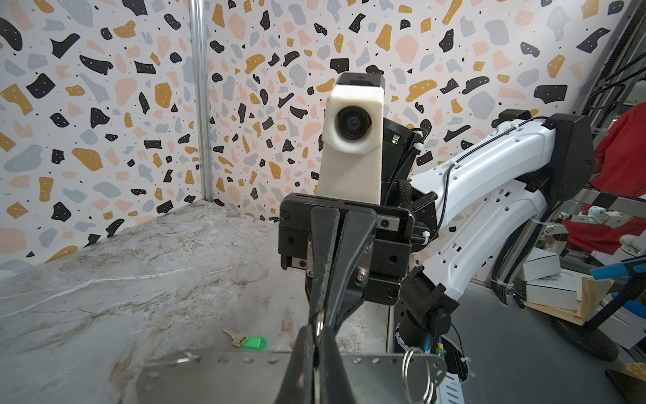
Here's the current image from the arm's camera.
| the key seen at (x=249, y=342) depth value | 40.2 centimeters |
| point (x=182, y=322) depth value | 41.6 centimeters |
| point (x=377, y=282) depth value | 17.4 centimeters |
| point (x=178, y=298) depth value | 45.8 centimeters |
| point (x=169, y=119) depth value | 68.7 centimeters |
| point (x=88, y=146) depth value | 52.5 centimeters |
